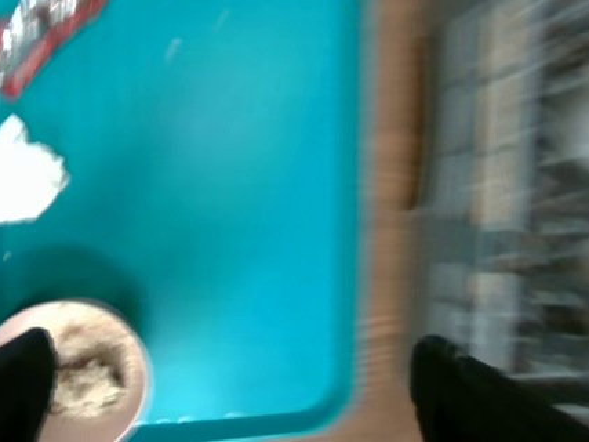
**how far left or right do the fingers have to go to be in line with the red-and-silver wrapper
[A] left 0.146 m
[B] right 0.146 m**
[A] left 0.146 m

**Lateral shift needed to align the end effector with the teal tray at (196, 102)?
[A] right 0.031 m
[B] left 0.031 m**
[B] left 0.031 m

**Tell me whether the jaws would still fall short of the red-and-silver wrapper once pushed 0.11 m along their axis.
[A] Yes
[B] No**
[A] Yes

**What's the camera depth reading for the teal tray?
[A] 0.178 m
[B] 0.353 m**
[B] 0.353 m

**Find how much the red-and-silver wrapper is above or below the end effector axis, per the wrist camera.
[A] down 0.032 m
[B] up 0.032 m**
[B] up 0.032 m

